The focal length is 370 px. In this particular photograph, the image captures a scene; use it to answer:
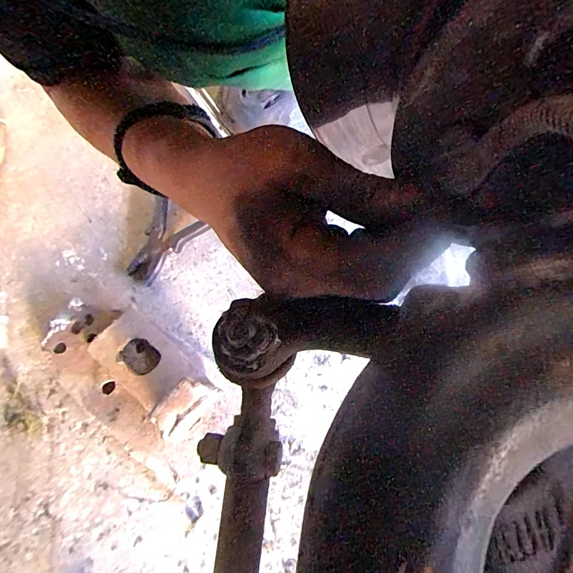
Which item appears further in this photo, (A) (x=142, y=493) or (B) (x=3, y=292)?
(B) (x=3, y=292)

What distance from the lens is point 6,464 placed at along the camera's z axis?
1.383ft

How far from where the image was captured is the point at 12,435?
43.7 centimetres

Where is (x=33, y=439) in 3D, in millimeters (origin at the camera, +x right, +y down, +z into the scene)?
(-297, 179, 432)

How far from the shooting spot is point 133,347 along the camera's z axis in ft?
1.481

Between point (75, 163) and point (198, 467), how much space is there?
456mm

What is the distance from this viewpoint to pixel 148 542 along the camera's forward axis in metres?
0.411

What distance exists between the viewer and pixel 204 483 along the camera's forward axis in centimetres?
42.0

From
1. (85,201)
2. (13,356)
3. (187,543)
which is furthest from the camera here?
(85,201)

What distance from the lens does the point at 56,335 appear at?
45.5 centimetres

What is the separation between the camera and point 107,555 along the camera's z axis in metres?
0.408

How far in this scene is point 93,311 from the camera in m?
0.472

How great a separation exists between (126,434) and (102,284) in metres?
0.195

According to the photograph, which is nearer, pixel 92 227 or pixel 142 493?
pixel 142 493

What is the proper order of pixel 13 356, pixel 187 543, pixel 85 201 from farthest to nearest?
pixel 85 201 > pixel 13 356 > pixel 187 543

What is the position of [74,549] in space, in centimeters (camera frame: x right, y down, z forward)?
(-23.6, 29.3, 40.9)

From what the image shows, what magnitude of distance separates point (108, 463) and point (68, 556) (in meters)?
0.099

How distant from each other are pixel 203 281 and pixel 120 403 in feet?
0.585

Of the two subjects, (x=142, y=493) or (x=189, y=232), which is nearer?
(x=142, y=493)

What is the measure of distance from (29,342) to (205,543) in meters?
0.325

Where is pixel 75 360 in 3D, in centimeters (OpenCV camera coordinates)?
(-25.8, 9.0, 44.9)

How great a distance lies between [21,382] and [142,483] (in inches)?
7.59

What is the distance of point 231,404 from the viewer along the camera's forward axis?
0.436 metres
